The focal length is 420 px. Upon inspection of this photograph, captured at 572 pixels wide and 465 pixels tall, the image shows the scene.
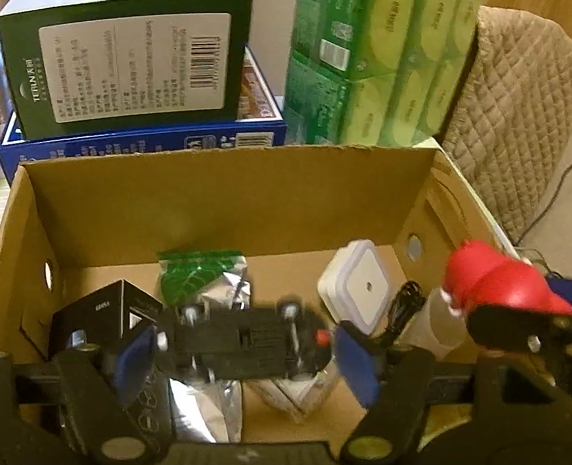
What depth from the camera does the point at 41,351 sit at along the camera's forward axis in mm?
248

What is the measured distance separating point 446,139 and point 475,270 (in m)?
0.520

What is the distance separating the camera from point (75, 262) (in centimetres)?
34.0

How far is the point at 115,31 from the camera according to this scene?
0.902ft

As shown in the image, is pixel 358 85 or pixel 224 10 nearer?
pixel 224 10

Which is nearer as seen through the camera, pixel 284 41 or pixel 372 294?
pixel 372 294

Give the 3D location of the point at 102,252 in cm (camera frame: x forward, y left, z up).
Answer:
(33.8, 15.7, -1.8)

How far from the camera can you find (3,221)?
0.713 feet

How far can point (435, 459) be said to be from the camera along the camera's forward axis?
2.23 inches

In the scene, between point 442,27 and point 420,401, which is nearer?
point 420,401

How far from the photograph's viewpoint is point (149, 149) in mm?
366

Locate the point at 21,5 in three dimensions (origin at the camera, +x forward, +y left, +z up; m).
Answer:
(0.241, 0.200, 0.176)

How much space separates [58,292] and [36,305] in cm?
6.0

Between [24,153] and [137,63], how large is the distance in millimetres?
137

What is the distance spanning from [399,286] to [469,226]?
4.49 inches

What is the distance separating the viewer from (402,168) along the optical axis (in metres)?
0.341

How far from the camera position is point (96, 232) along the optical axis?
31.8 centimetres
